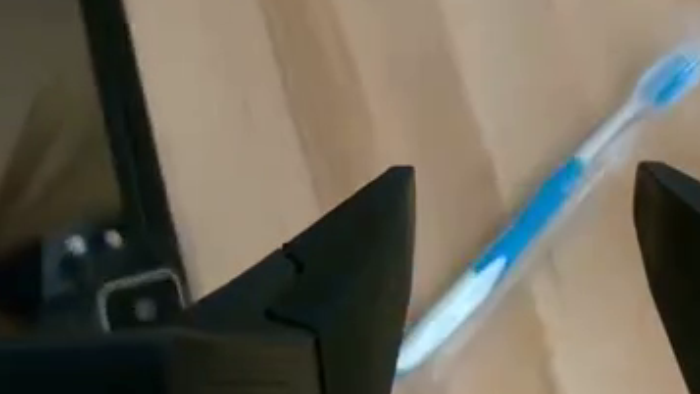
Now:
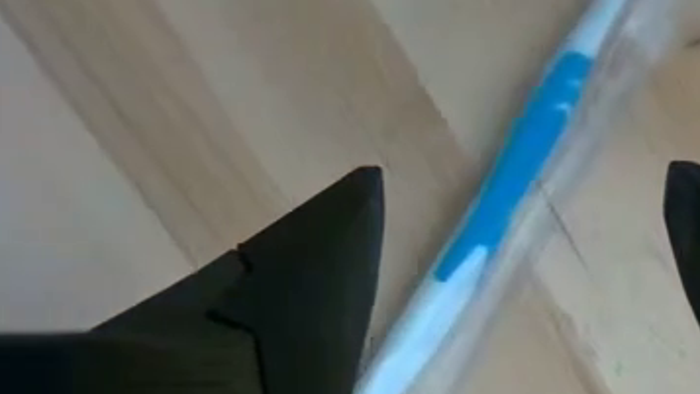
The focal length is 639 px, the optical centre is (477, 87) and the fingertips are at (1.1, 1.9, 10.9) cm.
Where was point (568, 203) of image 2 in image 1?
[557, 248]
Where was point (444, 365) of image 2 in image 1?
[456, 341]
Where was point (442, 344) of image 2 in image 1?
[463, 321]
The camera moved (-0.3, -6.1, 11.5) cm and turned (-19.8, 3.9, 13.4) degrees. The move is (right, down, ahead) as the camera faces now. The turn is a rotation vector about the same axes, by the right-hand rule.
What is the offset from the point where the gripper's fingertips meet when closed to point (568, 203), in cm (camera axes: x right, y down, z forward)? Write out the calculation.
Match in image 1: (557, 248)
Lens distortion: small
Corrected for the turn = (557, 248) rotated by (19.8, -3.9, -13.4) degrees = (520, 8)
Shift in y = 8 - 203 = -195 px
Pixels from centre = 8 - 87 = -79 px
Depth = (focal length * move down - pixels from centre * move ahead) / shift = (639 * (-6.1) - (-79) * 11.5) / (-195) = (-3897.9 - (-908.5)) / (-195) = -2989.4 / (-195) = 15.3 cm
Right of the camera = (x - centre x) * depth / focal length = (568 - 477) * 15.3 / 639 = 2.2 cm
Down from the camera = (y - centre y) * depth / focal length = (203 - 87) * 15.3 / 639 = 2.8 cm
From the fingertips = (right, down, depth) - fingertips = (2.2, 2.8, 15.3) - (1.1, 1.9, 10.9) = (1.1, 0.9, 4.4) cm
Between the fingers? no
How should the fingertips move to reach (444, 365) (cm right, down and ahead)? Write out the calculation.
Match in image 1: (456, 341)
Lens distortion: small
Corrected for the turn = (456, 341) rotated by (19.8, -3.9, -13.4) degrees = (446, 113)
Shift in y = 113 - 365 = -252 px
Pixels from centre = 113 - 87 = 26 px
Depth = (focal length * move down - pixels from centre * move ahead) / shift = (639 * (-6.1) - 26 * 11.5) / (-252) = (-3897.9 - 299) / (-252) = -4196.9 / (-252) = 16.7 cm
Right of the camera = (x - centre x) * depth / focal length = (444 - 477) * 16.7 / 639 = -0.9 cm
Down from the camera = (y - centre y) * depth / focal length = (365 - 87) * 16.7 / 639 = 7.3 cm
From the fingertips = (right, down, depth) - fingertips = (-0.9, 7.3, 16.7) - (1.1, 1.9, 10.9) = (-2.0, 5.4, 5.8) cm
Between the fingers? no
